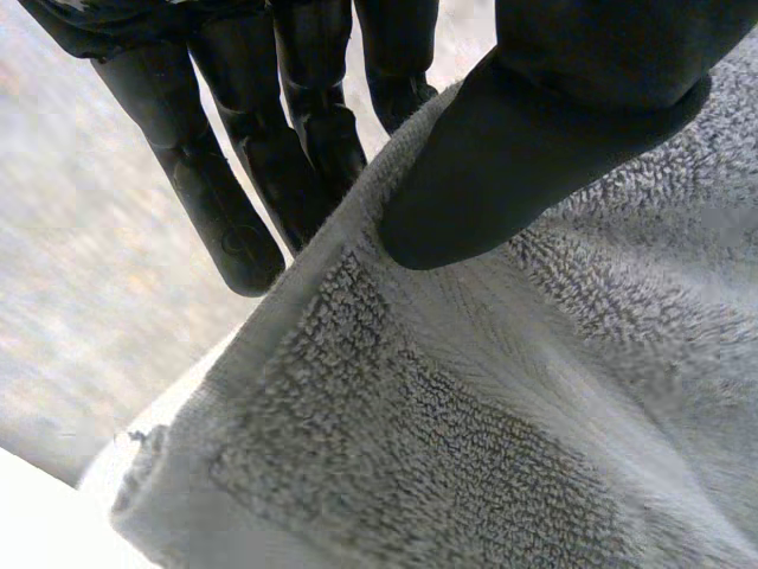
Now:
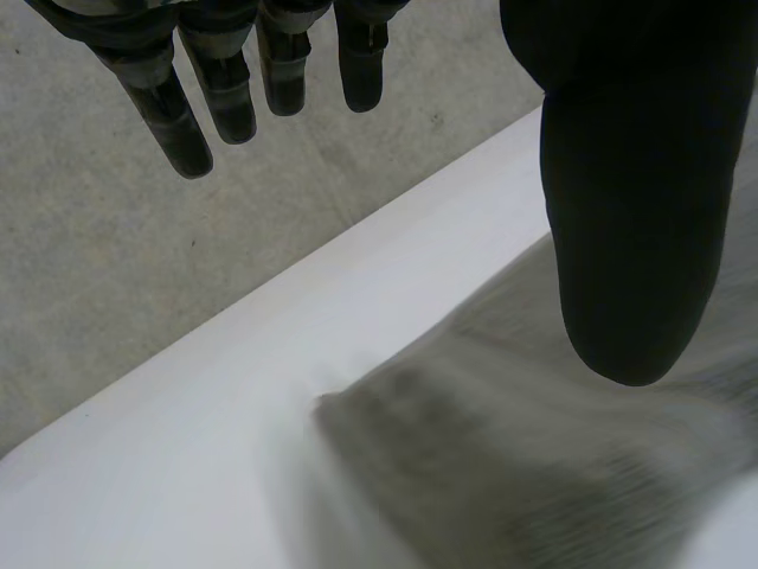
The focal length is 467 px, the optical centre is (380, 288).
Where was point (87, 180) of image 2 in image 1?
[116, 214]
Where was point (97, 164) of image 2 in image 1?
[124, 196]
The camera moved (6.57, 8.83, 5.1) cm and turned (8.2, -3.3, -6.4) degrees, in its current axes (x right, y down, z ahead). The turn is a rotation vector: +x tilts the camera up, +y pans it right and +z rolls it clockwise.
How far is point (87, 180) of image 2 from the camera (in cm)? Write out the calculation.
Same point in image 1: (116, 214)
Lens distortion: small
Without the rotation = (116, 214) rotated by (-8.2, 3.3, 6.4) degrees = (160, 256)
Parallax in y = 256 - 180 = 76 px
Pixels from centre = 256 - 288 = -32 px
Depth = (focal length · move down - pixels from centre · move ahead) / parallax = (467 · 8.83 - (-32) · 5.1) / 76 = (4123.61 - (-163.2)) / 76 = 4286.81 / 76 = 56.4 cm
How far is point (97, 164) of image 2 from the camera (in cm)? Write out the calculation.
Same point in image 1: (124, 196)
Lens distortion: small
Without the rotation = (124, 196) rotated by (-8.2, 3.3, 6.4) degrees = (170, 241)
Parallax in y = 241 - 164 = 77 px
Pixels from centre = 241 - 288 = -47 px
Depth = (focal length · move down - pixels from centre · move ahead) / parallax = (467 · 8.83 - (-47) · 5.1) / 77 = (4123.61 - (-239.7)) / 77 = 4363.31 / 77 = 56.7 cm
